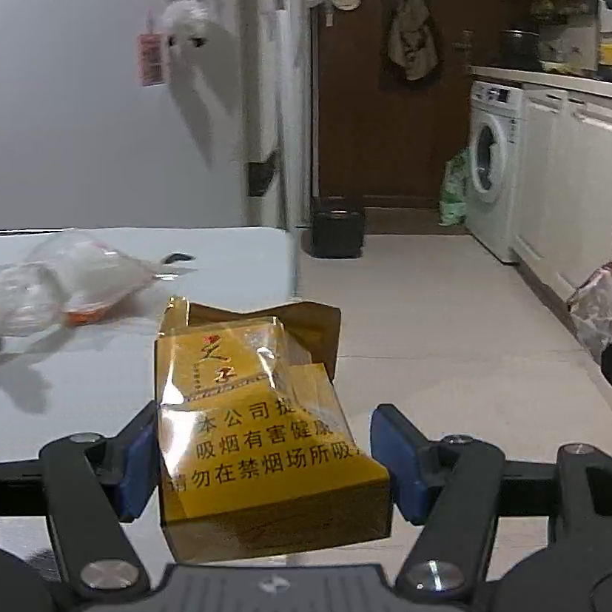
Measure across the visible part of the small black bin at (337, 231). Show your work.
Real span: about 26.8 cm
Edge pixels: (308, 228), (365, 228)
Apparent span = 365 - 308 = 57 px
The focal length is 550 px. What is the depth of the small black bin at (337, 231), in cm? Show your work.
Distance = focal length * real span / apparent span = 550 * 26.8 / 57 = 258.6 cm
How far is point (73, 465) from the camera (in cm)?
9.3
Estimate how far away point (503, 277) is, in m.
2.365
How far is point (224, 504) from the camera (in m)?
0.106
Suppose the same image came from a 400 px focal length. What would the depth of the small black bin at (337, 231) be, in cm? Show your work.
Distance = focal length * real span / apparent span = 400 * 26.8 / 57 = 188.1 cm
